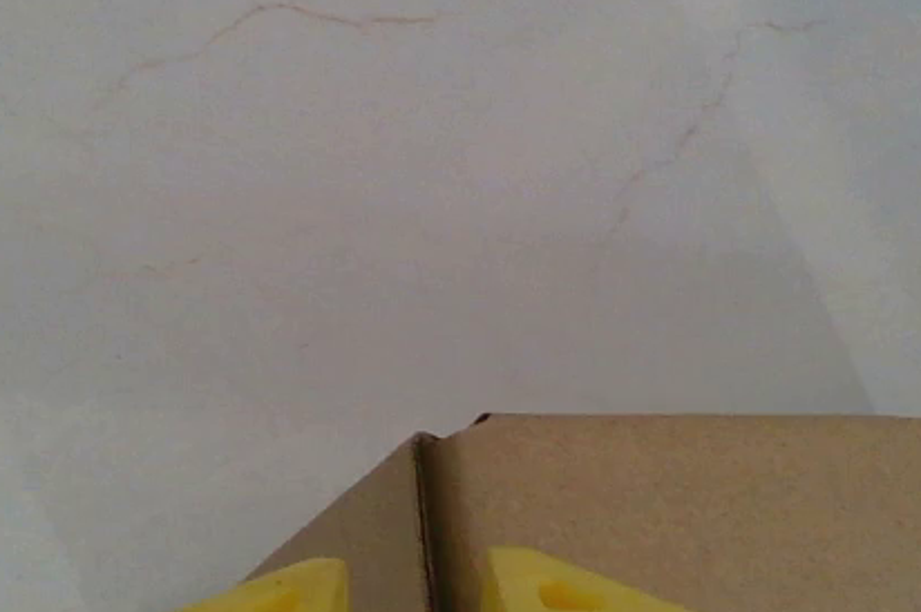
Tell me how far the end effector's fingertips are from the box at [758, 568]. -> 48 mm in a straight line.
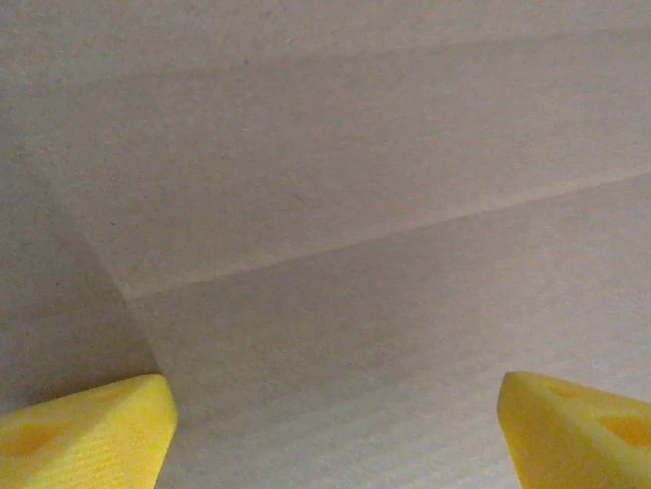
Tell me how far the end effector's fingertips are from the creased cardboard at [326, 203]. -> 46 mm in a straight line.
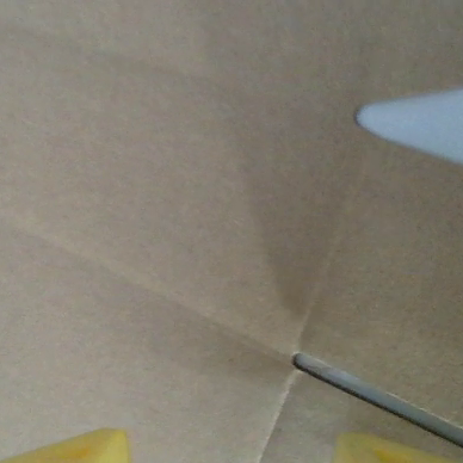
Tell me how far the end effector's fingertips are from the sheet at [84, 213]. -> 62 mm in a straight line.
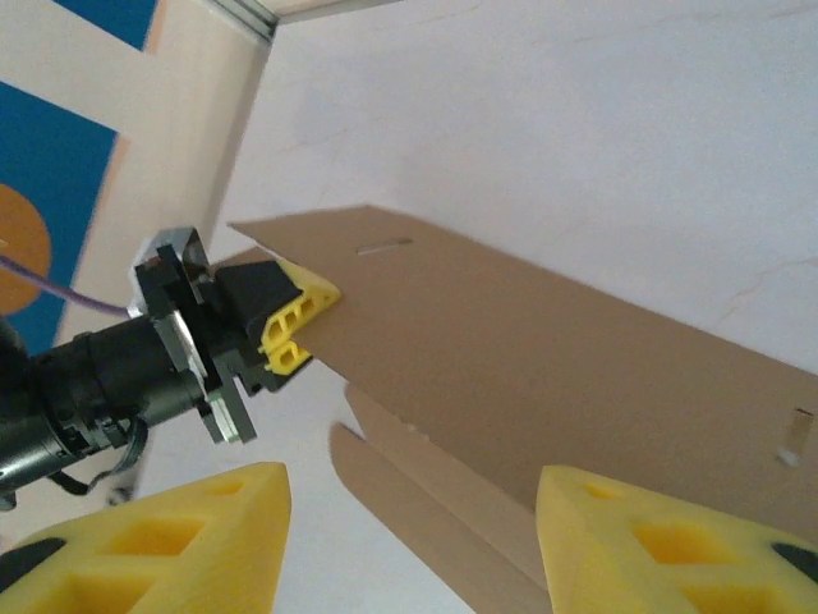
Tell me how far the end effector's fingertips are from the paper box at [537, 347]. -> 180 mm in a straight line.
